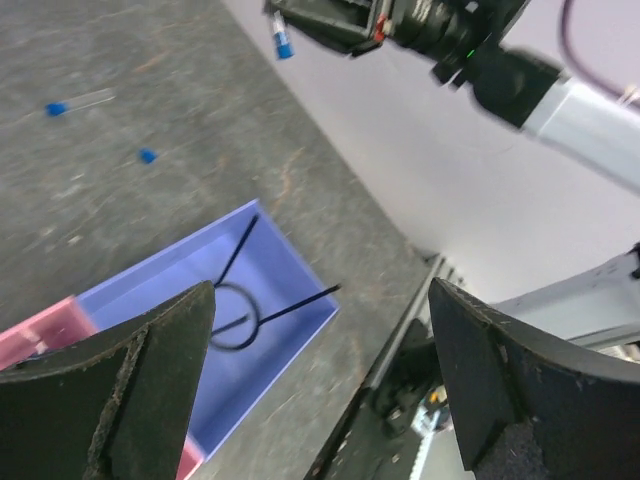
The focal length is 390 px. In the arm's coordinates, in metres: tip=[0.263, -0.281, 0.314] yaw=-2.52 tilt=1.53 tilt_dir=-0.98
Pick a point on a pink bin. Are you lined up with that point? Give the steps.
Pink bin: pixel (61, 325)
Going straight down, the gripper lands at: (123, 425)
Error right in the image ≈ -0.076 m
Error up in the image ≈ 0.058 m
Image right, in the arm's axes = (cos(yaw), sin(yaw)) = (cos(-2.52), sin(-2.52)) = (-0.813, -0.582)
Image up, in the arm's axes = (-sin(yaw), cos(yaw)) = (0.582, -0.813)
Move = error right × image right + error up × image up = -0.076 × (-0.813, -0.582) + 0.058 × (0.582, -0.813) = (0.096, -0.003) m
Goal = tip + move = (0.263, -0.281) + (0.096, -0.003) = (0.359, -0.284) m
Length of the move = √(0.096² + (-0.003)²) = 0.096 m
Lined up (within 0.02 m)? 0.096 ≥ 0.02, so no
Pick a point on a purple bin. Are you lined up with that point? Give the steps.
Purple bin: pixel (267, 279)
Going straight down, the gripper lands at: (123, 425)
Error right in the image ≈ 0.124 m
Error up in the image ≈ 0.193 m
Image right, in the arm's axes = (cos(yaw), sin(yaw)) = (cos(-2.52), sin(-2.52)) = (-0.813, -0.582)
Image up, in the arm's axes = (-sin(yaw), cos(yaw)) = (0.582, -0.813)
Move = error right × image right + error up × image up = 0.124 × (-0.813, -0.582) + 0.193 × (0.582, -0.813) = (0.012, -0.229) m
Goal = tip + move = (0.263, -0.281) + (0.012, -0.229) = (0.275, -0.510) m
Length of the move = √(0.012² + (-0.229)²) = 0.229 m
Lined up (within 0.02 m)? 0.229 ≥ 0.02, so no
